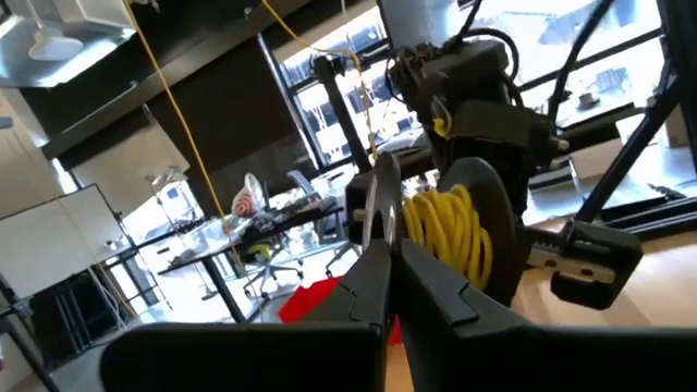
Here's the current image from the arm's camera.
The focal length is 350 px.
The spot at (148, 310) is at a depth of 3.9 m.
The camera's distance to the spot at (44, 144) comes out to 3.7 m.
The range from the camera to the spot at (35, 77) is 2.9 m.
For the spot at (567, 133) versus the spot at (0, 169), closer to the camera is the spot at (567, 133).
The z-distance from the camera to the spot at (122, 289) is 3.8 m.
